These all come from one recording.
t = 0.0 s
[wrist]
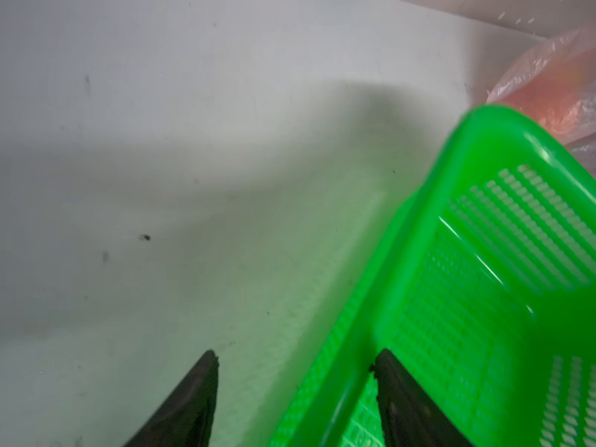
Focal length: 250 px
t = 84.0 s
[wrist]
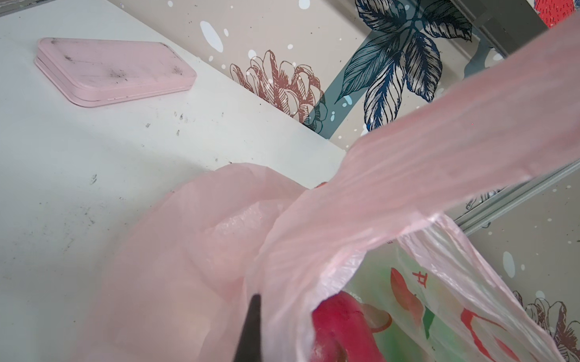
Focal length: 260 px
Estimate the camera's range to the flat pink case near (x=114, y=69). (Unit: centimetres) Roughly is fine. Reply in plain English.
The flat pink case near (x=114, y=69) sits about 30 cm away.
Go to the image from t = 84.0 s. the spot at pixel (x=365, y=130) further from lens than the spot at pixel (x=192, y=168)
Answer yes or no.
yes
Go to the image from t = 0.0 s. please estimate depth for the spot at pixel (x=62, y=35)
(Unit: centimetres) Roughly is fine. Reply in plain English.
The camera is 18 cm from the spot at pixel (x=62, y=35).
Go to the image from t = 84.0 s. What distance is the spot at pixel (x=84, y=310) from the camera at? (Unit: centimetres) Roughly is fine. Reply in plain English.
Estimated at 18 cm.
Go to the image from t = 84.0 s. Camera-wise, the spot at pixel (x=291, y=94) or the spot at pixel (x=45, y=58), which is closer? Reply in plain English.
Going with the spot at pixel (x=45, y=58).
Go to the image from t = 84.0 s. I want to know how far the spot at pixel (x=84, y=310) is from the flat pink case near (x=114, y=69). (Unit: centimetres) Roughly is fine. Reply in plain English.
Somewhere around 26 cm.
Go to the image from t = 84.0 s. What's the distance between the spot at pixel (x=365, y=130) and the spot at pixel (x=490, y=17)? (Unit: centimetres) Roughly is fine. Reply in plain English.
About 34 cm.
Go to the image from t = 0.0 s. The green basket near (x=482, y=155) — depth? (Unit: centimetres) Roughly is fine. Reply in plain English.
The depth is 19 cm.
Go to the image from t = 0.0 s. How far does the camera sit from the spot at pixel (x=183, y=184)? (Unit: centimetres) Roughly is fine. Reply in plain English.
It's about 18 cm away.
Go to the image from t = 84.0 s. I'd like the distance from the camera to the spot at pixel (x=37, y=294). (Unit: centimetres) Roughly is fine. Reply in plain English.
Depth: 17 cm.
